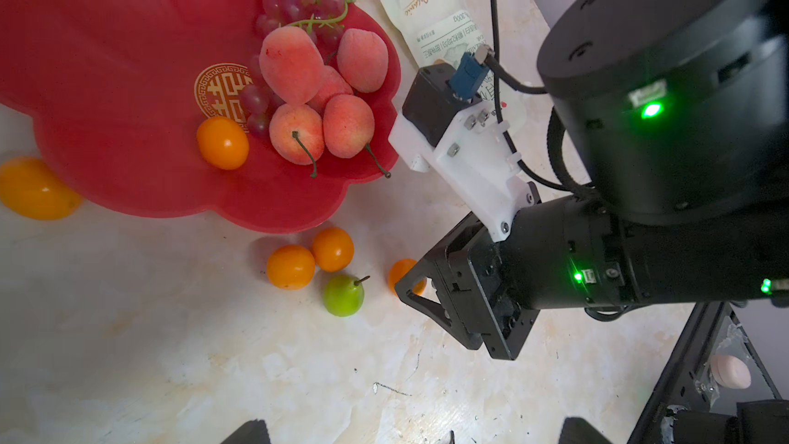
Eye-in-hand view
After a vertical cut through the gripper's center, which piece, left or right, should I keep to hold on to the orange ball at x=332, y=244?
1: right
2: left
=> 2
Taking max over x of the image's centre point and the red flower-shaped fruit bowl at x=117, y=72, which would be picked, the centre or the object?
1: the object
2: the centre
=> 2
